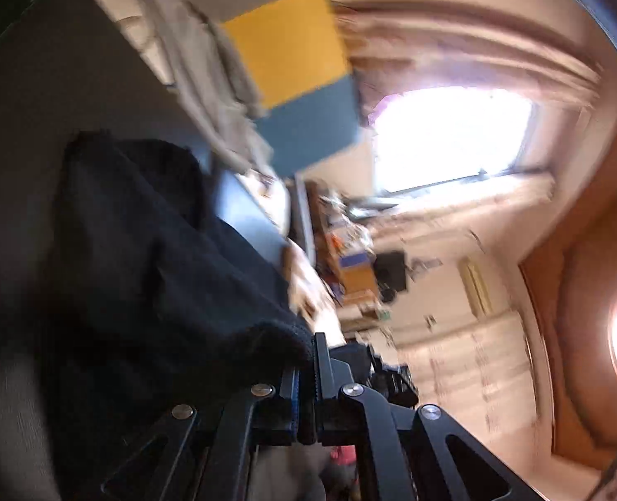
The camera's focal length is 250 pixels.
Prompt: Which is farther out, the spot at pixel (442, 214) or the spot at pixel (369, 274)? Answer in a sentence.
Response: Of the pair the spot at pixel (442, 214) and the spot at pixel (369, 274), the one farther out is the spot at pixel (369, 274).

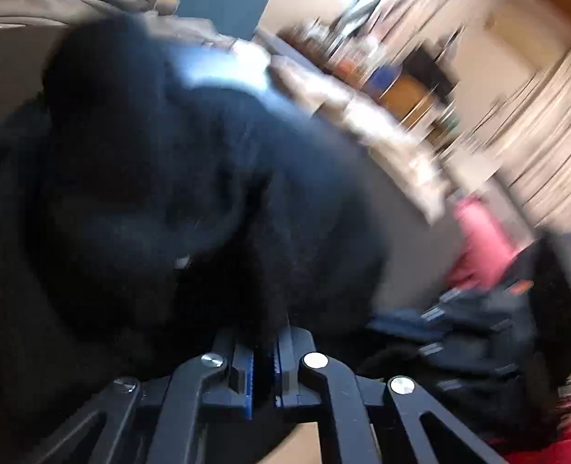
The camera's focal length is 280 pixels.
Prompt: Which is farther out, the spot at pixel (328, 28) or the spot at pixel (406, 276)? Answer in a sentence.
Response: Of the pair the spot at pixel (328, 28) and the spot at pixel (406, 276), the one farther out is the spot at pixel (328, 28).

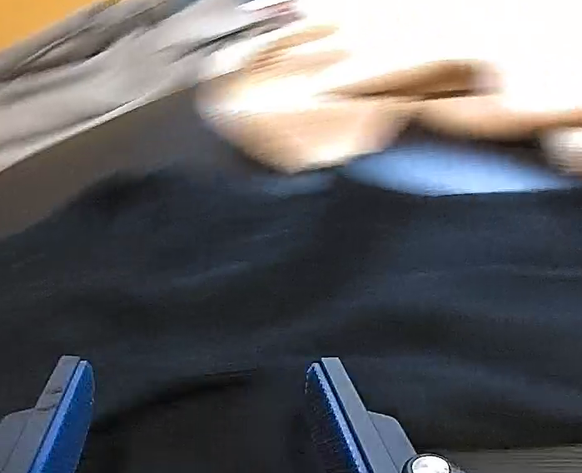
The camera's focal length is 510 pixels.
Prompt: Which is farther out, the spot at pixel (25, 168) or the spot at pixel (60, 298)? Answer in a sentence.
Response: Of the pair the spot at pixel (25, 168) and the spot at pixel (60, 298), the one farther out is the spot at pixel (25, 168).

